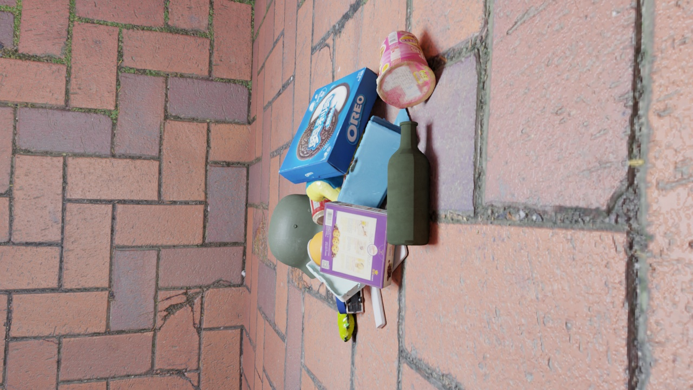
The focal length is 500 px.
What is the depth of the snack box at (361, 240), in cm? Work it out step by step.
Edges: (357, 205), (357, 282)
Physical size ≈ 15.0 cm
Size in the image = 282 − 205 = 77 px
Distance from the camera = focal length × physical size / size in the image = 500 × 15.0 / 77 = 97.4 cm
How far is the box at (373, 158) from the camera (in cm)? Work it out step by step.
Edges: (400, 109), (368, 207)
Physical size ≈ 20.5 cm
Size in the image = √((400 − 368)² + (207 − 109)²) = 103 px
Distance from the camera = focal length × physical size / size in the image = 500 × 20.5 / 103 = 99.5 cm
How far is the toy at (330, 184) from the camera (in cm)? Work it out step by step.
Edges: (305, 190), (353, 158)
Physical size ≈ 13.2 cm
Size in the image = √((353 − 305)² + (190 − 158)²) = 58 px
Distance from the camera = focal length × physical size / size in the image = 500 × 13.2 / 58 = 113.8 cm
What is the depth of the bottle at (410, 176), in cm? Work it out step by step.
Edges: (408, 121), (407, 245)
Physical size ≈ 20.9 cm
Size in the image = √((408 − 407)² + (245 − 121)²) = 124 px
Distance from the camera = focal length × physical size / size in the image = 500 × 20.9 / 124 = 84.3 cm
